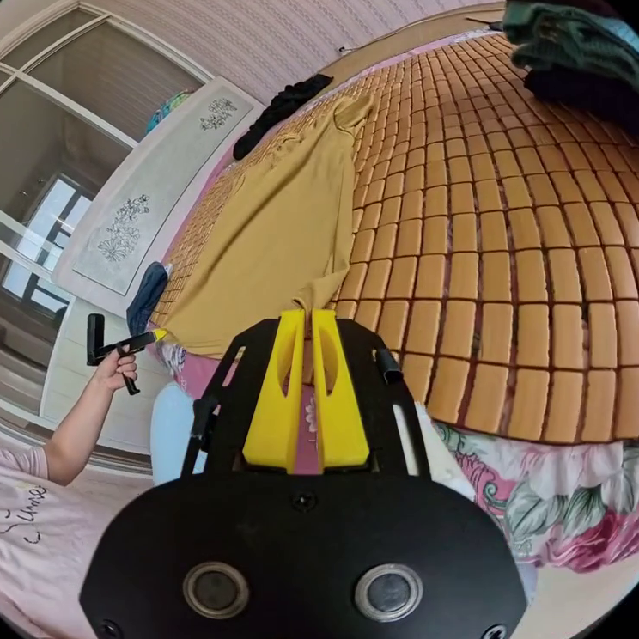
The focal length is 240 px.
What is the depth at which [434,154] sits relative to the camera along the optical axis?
208 millimetres

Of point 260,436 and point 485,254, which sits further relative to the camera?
point 485,254

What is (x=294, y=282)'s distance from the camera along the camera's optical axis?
273mm

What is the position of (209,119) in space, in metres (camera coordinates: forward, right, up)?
(1.187, -0.732, 1.359)

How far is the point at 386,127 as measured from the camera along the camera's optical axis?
303 millimetres

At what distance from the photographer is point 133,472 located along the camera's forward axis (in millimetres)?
1075

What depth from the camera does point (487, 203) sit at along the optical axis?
0.155 metres

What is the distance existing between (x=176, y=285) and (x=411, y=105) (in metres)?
0.733

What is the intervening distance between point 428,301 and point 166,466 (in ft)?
1.743

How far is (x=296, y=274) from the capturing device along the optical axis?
0.898 feet

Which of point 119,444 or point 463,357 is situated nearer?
point 463,357

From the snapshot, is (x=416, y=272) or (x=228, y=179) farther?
(x=228, y=179)

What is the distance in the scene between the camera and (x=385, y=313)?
0.181m

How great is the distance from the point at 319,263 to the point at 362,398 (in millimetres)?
201

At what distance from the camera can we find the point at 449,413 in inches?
5.00

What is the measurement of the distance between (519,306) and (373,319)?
10.6 centimetres

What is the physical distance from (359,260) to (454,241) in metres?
0.088

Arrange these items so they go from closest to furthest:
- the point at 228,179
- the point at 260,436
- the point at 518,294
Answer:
the point at 260,436 → the point at 518,294 → the point at 228,179

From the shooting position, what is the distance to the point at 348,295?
0.212m

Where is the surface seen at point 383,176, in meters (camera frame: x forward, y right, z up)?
(0.247, 0.077, 0.166)

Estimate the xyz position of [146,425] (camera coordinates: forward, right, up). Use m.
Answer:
(1.172, -1.059, -0.669)

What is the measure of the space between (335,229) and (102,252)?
51.60 inches

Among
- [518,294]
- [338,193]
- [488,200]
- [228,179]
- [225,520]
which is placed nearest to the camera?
[225,520]
